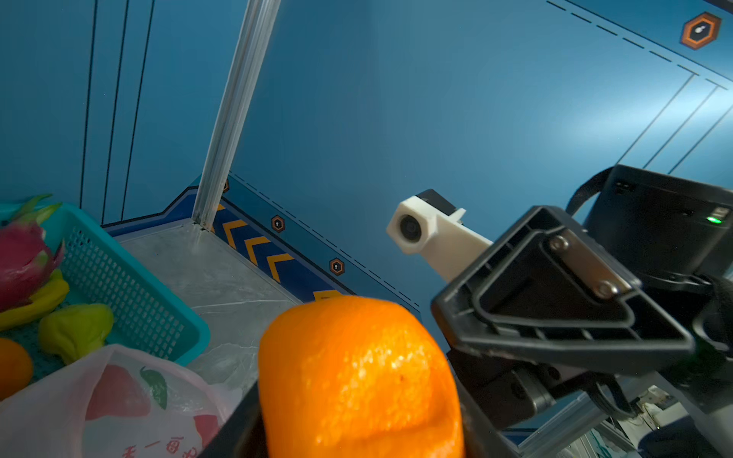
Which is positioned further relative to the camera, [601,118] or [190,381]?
[601,118]

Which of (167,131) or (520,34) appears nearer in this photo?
(520,34)

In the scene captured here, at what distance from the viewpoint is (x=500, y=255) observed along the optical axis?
107 mm

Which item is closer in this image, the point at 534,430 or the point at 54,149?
the point at 54,149

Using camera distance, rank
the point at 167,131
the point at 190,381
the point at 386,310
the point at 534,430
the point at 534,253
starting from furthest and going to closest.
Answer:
the point at 534,430 → the point at 167,131 → the point at 190,381 → the point at 534,253 → the point at 386,310

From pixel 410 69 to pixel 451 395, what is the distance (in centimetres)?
56.7

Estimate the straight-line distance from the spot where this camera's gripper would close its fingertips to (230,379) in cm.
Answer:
44.9

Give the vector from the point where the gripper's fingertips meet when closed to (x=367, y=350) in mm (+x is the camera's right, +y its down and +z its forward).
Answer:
(3, -20, -27)

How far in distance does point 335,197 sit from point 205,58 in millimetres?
385

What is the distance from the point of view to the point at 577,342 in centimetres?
8.3

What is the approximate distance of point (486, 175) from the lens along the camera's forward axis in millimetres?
520

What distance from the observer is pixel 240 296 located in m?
0.58

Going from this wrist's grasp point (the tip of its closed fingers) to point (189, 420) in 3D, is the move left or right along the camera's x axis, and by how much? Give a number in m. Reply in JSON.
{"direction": "left", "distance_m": 0.144}

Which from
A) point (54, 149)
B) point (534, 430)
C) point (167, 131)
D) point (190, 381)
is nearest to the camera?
point (190, 381)

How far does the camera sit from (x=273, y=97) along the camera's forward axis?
623 millimetres

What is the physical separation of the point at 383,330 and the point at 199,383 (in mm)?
236

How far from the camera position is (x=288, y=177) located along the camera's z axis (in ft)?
2.17

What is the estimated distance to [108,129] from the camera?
0.46m

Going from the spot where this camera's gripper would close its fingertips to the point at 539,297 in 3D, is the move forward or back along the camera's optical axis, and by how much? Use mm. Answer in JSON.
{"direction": "forward", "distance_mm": 18}

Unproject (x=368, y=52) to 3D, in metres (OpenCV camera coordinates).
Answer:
(0.024, -0.335, 0.534)

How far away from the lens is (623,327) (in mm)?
85

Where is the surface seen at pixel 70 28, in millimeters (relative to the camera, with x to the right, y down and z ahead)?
(-398, -254, 355)

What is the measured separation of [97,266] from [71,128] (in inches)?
8.31

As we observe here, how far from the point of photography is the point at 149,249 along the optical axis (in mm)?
561

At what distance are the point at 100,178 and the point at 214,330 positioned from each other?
34.6 cm

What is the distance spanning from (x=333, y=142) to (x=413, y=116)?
0.614ft

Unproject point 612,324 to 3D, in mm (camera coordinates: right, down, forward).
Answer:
(86, 31, 86)
